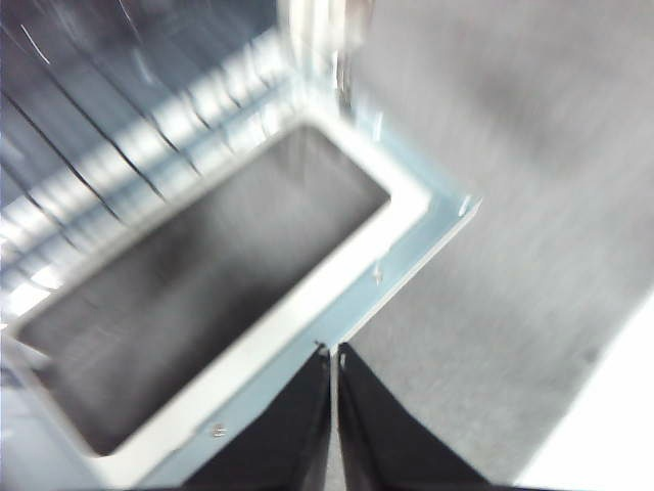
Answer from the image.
the door at 409,219 z-depth ... 29.6 cm
the spot at 98,177 depth from viewpoint ... 27.6 cm
more distant of the spot at 469,241 / the spot at 32,252 ... the spot at 469,241
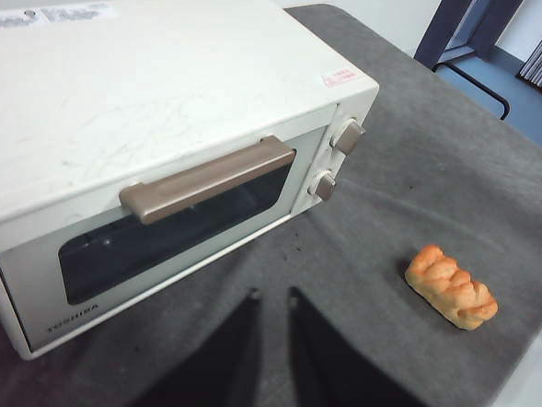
the spot at 4,392 z-depth ... 34.5 cm
the spot at 309,265 depth from viewpoint ... 50.4 cm
more distant of the bread at 452,285 / the spot at 511,285 ... the spot at 511,285
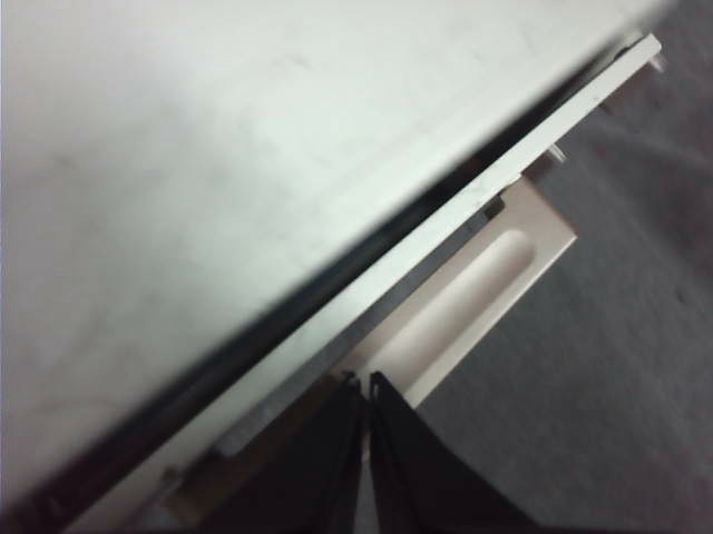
the spot at 369,235 z-depth ... 12.6 cm
the handle at 490,279 depth from viewpoint ... 13.2 cm
more distant of the spot at 140,401 / the spot at 431,141 ... the spot at 431,141
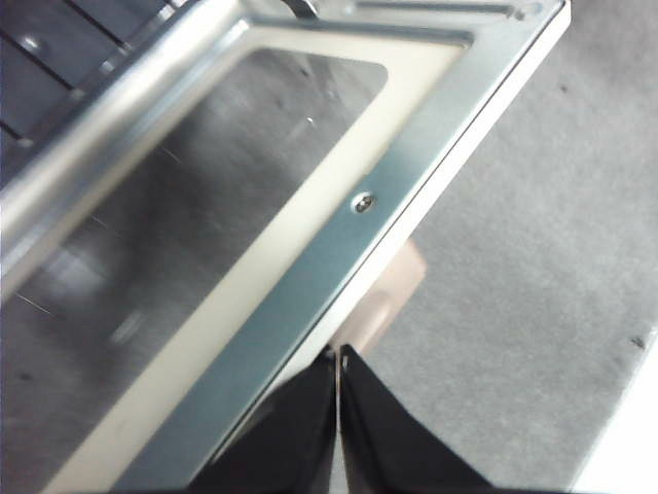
the spot at 46,384 z-depth ... 22.6 cm
the spot at 80,305 depth from viewpoint ... 23.4 cm
more distant of the spot at 49,340 / the spot at 629,164 ... the spot at 629,164
